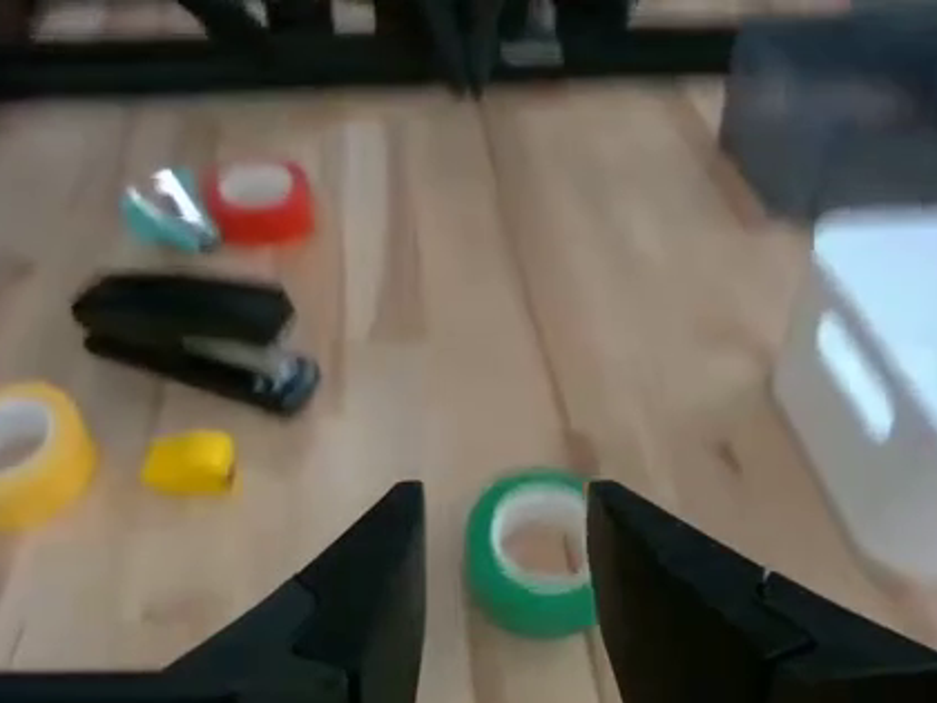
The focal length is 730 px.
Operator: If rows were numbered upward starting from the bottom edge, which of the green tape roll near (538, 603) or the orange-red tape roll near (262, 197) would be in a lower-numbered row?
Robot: the green tape roll
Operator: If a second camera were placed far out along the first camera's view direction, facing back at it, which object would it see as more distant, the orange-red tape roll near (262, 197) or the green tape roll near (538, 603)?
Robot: the green tape roll
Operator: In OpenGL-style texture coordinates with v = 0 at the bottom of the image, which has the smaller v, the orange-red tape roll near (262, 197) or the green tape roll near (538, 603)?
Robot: the green tape roll
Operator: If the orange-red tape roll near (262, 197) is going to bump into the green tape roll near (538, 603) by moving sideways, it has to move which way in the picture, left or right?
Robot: right
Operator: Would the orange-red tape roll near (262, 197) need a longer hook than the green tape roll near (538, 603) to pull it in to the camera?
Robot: yes
